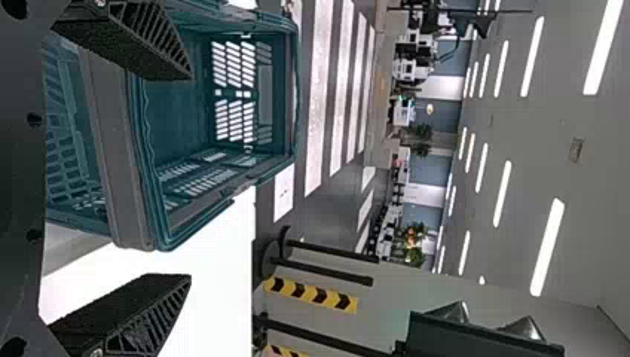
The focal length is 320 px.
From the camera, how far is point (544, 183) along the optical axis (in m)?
4.101

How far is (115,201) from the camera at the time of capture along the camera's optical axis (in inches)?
9.62

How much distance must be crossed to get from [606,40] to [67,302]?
443.3 cm

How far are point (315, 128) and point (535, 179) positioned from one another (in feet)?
10.635

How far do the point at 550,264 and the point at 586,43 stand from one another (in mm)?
2501

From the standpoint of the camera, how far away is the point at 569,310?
258.8 cm

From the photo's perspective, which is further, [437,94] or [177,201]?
[437,94]

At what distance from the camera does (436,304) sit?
257.1 cm

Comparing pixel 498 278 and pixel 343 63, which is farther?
pixel 498 278

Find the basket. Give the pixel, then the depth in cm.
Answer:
[122,149], 23.2 cm

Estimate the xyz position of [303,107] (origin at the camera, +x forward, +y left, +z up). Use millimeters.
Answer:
(3043, 106, 652)

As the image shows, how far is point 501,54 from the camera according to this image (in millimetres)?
7600

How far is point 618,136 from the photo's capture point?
8.973 feet

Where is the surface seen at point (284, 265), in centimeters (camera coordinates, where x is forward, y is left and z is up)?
(263.7, 25.0, -72.4)

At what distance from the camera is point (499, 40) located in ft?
26.560

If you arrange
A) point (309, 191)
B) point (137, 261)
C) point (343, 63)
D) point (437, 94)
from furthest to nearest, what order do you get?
1. point (437, 94)
2. point (343, 63)
3. point (309, 191)
4. point (137, 261)

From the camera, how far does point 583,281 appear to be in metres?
2.903

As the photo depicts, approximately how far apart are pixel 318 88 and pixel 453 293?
2.322 meters
